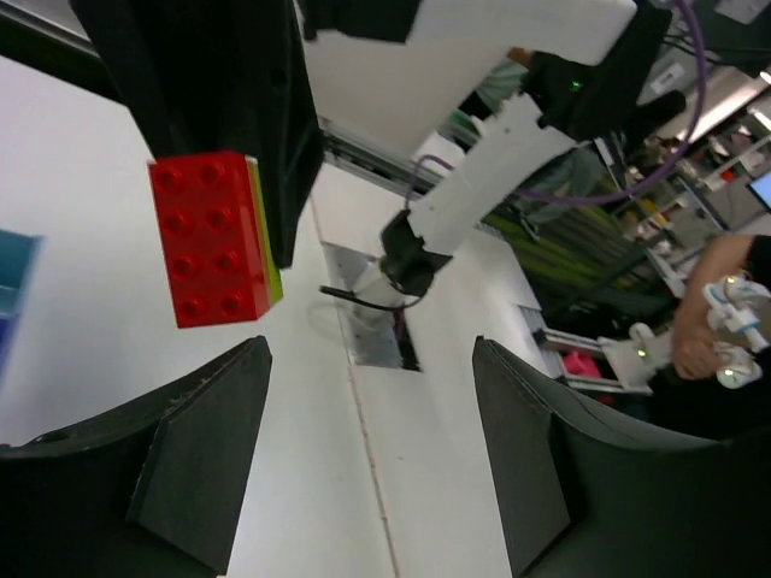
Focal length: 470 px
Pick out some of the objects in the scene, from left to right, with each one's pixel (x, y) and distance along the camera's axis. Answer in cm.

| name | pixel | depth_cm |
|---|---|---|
| blue plastic bin | [18, 252] | 36.4 |
| red object | [205, 207] | 17.5 |
| red object | [577, 364] | 103.0 |

